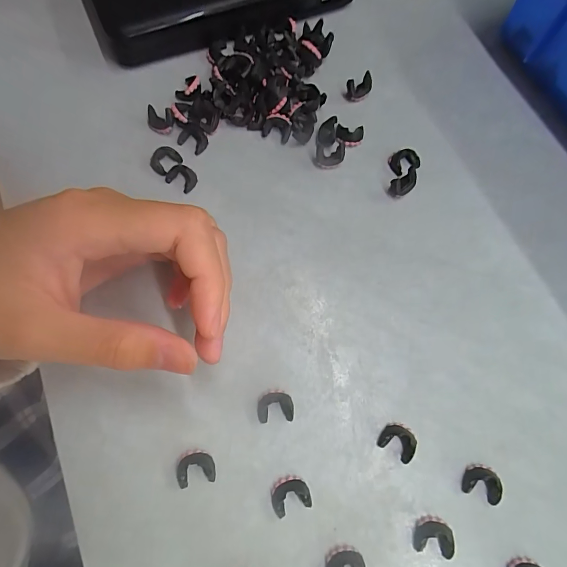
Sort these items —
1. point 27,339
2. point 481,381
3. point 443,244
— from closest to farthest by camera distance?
point 27,339 → point 481,381 → point 443,244

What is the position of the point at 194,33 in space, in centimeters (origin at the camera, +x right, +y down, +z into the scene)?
(-5.1, -14.4, 22.8)

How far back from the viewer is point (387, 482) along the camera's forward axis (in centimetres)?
17.4

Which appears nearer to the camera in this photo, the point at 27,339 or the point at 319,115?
the point at 27,339

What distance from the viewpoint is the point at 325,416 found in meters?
0.181

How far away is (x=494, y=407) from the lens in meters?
0.185

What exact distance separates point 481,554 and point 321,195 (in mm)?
180

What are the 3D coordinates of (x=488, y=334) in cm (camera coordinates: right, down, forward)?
(10.2, 2.5, 19.6)

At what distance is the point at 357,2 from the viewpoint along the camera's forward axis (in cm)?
25.3

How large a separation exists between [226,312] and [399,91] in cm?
17.8

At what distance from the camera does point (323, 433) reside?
179 millimetres

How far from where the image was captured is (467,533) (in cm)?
17.0

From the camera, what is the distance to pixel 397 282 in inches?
7.95

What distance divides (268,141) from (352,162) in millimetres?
48

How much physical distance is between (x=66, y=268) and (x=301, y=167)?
5.20 inches

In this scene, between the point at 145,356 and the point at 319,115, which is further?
the point at 319,115

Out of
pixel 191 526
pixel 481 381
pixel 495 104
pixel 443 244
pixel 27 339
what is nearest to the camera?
pixel 27 339

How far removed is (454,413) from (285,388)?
0.079 metres

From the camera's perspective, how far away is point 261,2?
8.80 inches

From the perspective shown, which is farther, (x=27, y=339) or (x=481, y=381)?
(x=481, y=381)

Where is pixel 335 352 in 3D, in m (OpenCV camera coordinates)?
(0.025, 0.033, 0.190)

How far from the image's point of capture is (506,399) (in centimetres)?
18.7

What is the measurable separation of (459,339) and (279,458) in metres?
0.102
